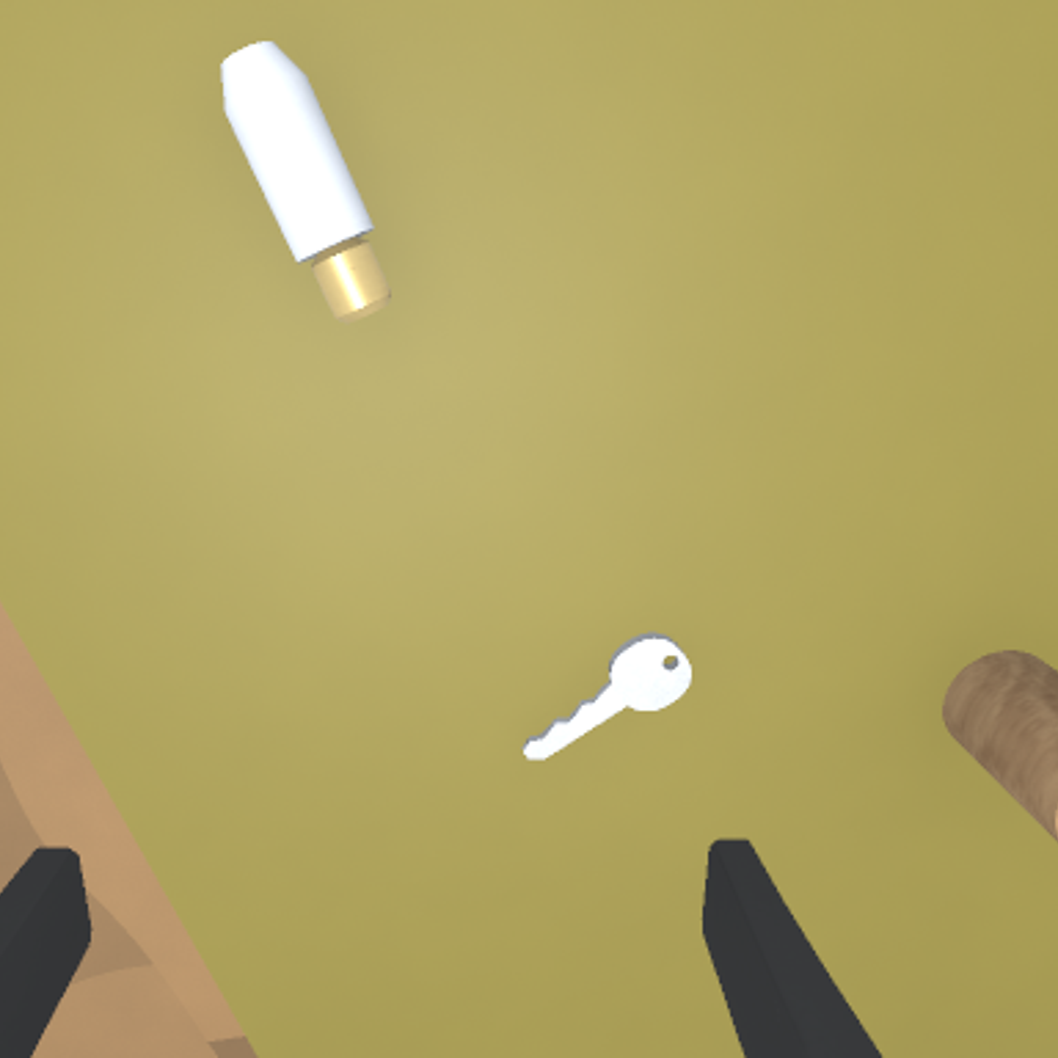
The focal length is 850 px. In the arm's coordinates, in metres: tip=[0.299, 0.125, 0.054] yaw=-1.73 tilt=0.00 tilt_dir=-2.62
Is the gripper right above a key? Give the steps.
Key: at (624, 687)
Where the gripper would land: (422, 647)
Error right in the image ~ 0.048 m
Error up in the image ~ -0.009 m
Image right, in the arm's axes = (cos(yaw), sin(yaw)) = (cos(-1.73), sin(-1.73)) = (-0.159, -0.987)
Image up, in the arm's axes = (-sin(yaw), cos(yaw)) = (0.987, -0.159)
Move = error right * image right + error up * image up = 0.048 * (-0.159, -0.987) + (-0.009) * (0.987, -0.159) = (-0.017, -0.046) m
Goal = tip + move = (0.299, 0.125) + (-0.017, -0.046) = (0.282, 0.079) m
Length of the move = sqrt((-0.017)**2 + (-0.046)**2) = 0.049 m
Lined up (within 0.02 m)? 0.049 >= 0.02, so no
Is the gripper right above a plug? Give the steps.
Plug: at (304, 177)
Where the gripper would land: (422, 647)
Error right in the image ~ -0.018 m
Error up in the image ~ 0.100 m
Image right, in the arm's axes = (cos(yaw), sin(yaw)) = (cos(-1.73), sin(-1.73)) = (-0.159, -0.987)
Image up, in the arm's axes = (-sin(yaw), cos(yaw)) = (0.987, -0.159)
Move = error right * image right + error up * image up = -0.018 * (-0.159, -0.987) + 0.100 * (0.987, -0.159) = (0.102, 0.002) m
Goal = tip + move = (0.299, 0.125) + (0.102, 0.002) = (0.401, 0.127) m
Length of the move = sqrt(0.102**2 + 0.002**2) = 0.102 m
Lined up (within 0.02 m)? 0.102 >= 0.02, so no
